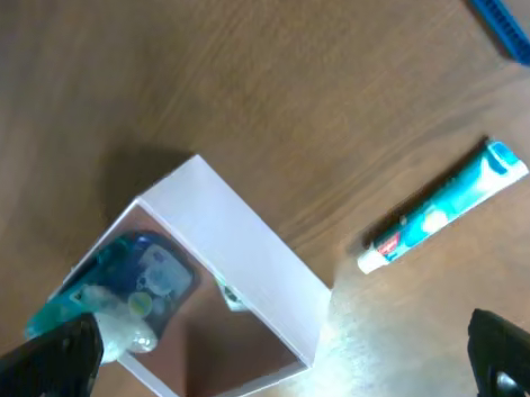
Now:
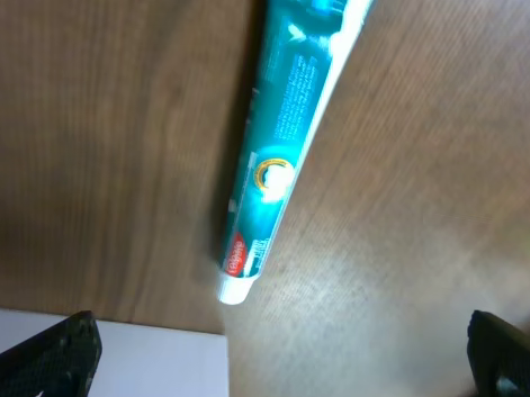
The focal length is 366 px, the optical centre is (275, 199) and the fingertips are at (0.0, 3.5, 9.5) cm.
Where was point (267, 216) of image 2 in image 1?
[415, 237]
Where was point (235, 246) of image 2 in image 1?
[392, 241]
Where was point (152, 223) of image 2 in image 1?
[353, 207]
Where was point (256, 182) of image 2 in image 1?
[425, 217]
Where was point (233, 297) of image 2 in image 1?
[366, 265]
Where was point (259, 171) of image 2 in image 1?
[430, 212]
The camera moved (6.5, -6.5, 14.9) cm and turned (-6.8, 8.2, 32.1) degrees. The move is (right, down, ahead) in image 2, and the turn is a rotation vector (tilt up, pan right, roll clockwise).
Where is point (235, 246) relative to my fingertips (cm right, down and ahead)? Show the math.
Match in image 1: (392, 241)
Lens distortion: small
Without the rotation = (392, 241) rotated by (6.8, -8.2, -32.1) degrees = (332, 147)
Disparity in y = 147 − 246 = -99 px
Pixels from centre = 147 − 199 = -52 px
Depth = (focal length × move down − pixels from centre × move ahead) / disparity = (366 × (-6.5) − (-52) × 14.9) / (-99) = (-2379 − (-774.8)) / (-99) = -1604.2 / (-99) = 16.2 cm
Right of the camera = (x − centre x) × depth / focal length = (235 − 275) × 16.2 / 366 = -1.8 cm
Down from the camera = (y − centre y) × depth / focal length = (246 − 199) × 16.2 / 366 = 2.1 cm
Offset = (right, down, depth) − fingertips = (-1.8, 2.1, 16.2) − (0.0, 3.5, 9.5) = (-1.8, -1.4, 6.7) cm
Between the fingers? no
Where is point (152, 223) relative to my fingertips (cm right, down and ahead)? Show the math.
Match in image 1: (353, 207)
Lens distortion: small
Without the rotation = (353, 207) rotated by (6.8, -8.2, -32.1) degrees = (283, 138)
Disparity in x = 283 − 152 = 131 px
Pixels from centre = 283 − 275 = 8 px
Depth = (focal length × move right − pixels from centre × move ahead) / disparity = (366 × 6.5 − 8 × 14.9) / 131 = (2379 − 119.2) / 131 = 2259.8 / 131 = 17.3 cm
Right of the camera = (x − centre x) × depth / focal length = (152 − 275) × 17.3 / 366 = -5.8 cm
Down from the camera = (y − centre y) × depth / focal length = (223 − 199) × 17.3 / 366 = 1.1 cm
Offset = (right, down, depth) − fingertips = (-5.8, 1.1, 17.3) − (0.0, 3.5, 9.5) = (-5.8, -2.4, 7.8) cm
Between the fingers? no
